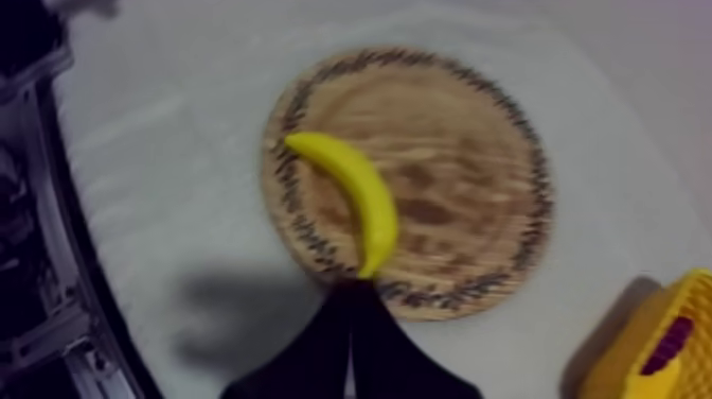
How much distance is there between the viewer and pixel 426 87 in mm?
440

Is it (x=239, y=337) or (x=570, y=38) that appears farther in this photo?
(x=570, y=38)

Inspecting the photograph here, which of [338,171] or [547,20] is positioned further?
[547,20]

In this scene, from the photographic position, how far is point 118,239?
12.62 inches

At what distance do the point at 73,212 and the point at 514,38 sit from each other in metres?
0.57

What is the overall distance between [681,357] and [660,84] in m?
0.37

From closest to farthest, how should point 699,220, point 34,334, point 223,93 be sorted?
point 34,334
point 223,93
point 699,220

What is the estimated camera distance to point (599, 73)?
526mm

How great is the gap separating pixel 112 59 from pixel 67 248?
220 mm

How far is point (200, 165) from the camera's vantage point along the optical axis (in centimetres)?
36.1

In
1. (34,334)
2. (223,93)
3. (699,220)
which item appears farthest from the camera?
(699,220)

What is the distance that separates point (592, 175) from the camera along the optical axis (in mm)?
449

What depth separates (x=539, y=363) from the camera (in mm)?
354

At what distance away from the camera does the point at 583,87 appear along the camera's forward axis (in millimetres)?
504

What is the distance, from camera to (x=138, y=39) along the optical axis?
0.40 m

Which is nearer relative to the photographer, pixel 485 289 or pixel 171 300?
pixel 171 300

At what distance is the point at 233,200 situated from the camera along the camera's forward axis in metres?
0.36

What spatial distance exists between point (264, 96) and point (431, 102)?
178 mm

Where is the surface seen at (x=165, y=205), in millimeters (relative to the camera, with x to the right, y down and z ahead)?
(-183, 4, 341)

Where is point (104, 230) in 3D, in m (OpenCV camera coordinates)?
(-0.241, 0.027, 0.320)

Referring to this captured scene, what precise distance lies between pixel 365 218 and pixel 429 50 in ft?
0.79

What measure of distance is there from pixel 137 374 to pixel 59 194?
187 millimetres

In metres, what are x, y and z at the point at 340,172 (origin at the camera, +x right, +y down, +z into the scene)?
(-0.024, -0.025, 0.360)
